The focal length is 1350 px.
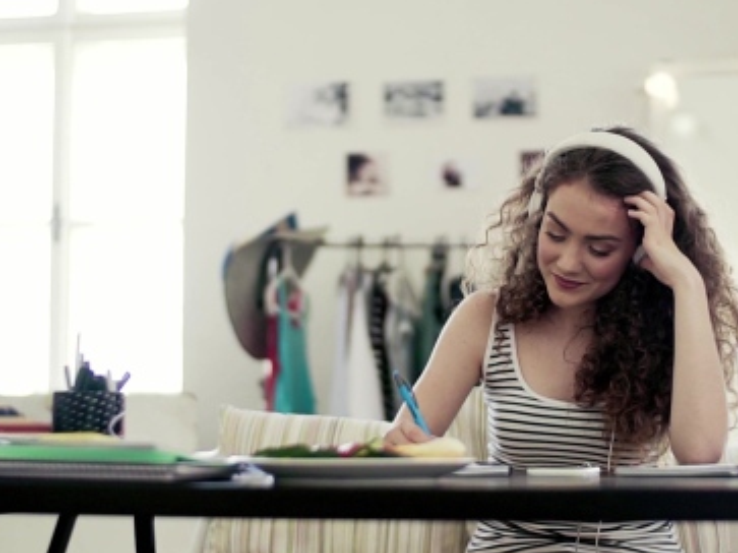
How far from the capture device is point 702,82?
4228mm

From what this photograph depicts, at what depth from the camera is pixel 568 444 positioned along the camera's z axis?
1.82 metres

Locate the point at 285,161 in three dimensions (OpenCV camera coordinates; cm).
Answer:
(-28, -39, 455)

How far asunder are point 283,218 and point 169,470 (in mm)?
3358

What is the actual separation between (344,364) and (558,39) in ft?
4.19

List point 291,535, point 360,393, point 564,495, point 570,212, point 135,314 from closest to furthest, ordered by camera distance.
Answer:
point 564,495 → point 570,212 → point 291,535 → point 360,393 → point 135,314

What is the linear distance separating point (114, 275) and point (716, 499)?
164 inches

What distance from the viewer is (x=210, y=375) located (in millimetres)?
4535

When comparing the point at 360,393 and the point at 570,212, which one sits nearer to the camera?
the point at 570,212

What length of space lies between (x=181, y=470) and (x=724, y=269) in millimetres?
994

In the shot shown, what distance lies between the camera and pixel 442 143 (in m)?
4.45

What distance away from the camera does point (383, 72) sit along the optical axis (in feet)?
14.8

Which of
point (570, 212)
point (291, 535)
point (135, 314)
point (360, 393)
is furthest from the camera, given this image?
point (135, 314)

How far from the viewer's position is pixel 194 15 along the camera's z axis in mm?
4653

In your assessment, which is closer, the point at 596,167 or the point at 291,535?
the point at 596,167

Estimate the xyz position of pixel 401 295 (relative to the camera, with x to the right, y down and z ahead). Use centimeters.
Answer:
(11, 6, 436)

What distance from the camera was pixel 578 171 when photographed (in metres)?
1.81

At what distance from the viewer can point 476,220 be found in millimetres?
4407

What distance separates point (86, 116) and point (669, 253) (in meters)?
3.68

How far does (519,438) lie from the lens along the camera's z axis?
6.07ft

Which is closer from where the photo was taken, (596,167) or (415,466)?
(415,466)

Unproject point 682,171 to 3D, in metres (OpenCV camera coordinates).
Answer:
(0.45, -0.15, 1.94)

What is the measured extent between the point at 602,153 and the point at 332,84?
9.15 feet
